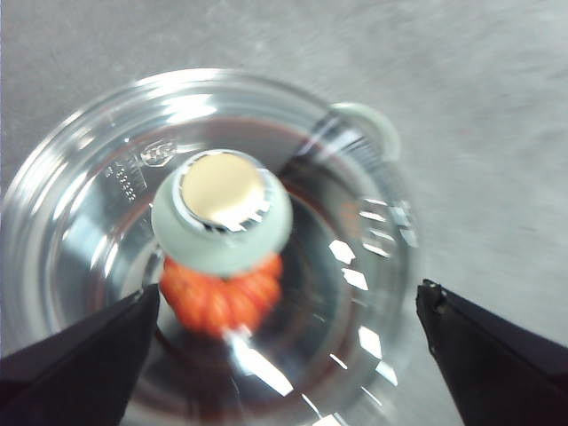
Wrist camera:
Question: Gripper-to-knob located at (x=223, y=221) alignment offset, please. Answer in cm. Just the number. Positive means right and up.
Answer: [-3.1, 0.3]

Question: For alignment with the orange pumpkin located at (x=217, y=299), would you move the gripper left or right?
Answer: left

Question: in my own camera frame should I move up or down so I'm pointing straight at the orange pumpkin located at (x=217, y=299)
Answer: down

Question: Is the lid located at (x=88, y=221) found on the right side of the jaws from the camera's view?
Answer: nope

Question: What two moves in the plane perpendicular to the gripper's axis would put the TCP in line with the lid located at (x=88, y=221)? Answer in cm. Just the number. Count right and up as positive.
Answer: [-12.9, -2.4]

